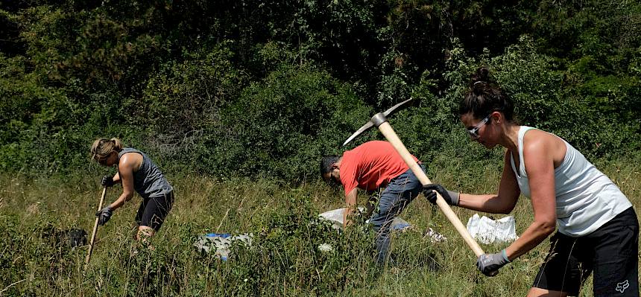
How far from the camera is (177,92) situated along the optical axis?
21.5m

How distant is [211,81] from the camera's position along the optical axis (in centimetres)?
2202

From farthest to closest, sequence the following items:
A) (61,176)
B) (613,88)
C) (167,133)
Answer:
(613,88) → (167,133) → (61,176)

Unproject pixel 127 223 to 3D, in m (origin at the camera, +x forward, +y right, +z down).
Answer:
(8.99, -1.42, 0.56)

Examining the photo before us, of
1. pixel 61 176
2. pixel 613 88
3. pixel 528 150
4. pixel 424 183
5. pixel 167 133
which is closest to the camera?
pixel 528 150

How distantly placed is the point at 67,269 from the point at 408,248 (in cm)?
259

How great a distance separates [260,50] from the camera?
81.6 feet

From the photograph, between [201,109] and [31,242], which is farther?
[201,109]

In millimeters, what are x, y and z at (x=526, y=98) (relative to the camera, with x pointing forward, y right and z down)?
(20312, 3437, -833)

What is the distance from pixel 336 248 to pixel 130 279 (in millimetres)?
1383

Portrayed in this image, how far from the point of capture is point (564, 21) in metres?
27.3

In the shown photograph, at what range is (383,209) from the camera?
9.44 meters

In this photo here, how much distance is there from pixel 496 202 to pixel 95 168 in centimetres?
1200

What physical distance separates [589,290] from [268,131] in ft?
36.4

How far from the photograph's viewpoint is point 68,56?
73.9 feet

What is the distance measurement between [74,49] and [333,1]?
18.6 ft

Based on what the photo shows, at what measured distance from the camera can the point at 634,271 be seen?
5.49 meters

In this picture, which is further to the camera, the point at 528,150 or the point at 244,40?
the point at 244,40

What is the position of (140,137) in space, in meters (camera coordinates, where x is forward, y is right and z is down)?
(20.48, -3.03, -0.19)

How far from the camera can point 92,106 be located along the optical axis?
21844mm

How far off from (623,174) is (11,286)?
35.6 feet

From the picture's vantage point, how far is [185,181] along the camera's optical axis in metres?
16.2

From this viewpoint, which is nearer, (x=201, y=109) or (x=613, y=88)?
(x=201, y=109)
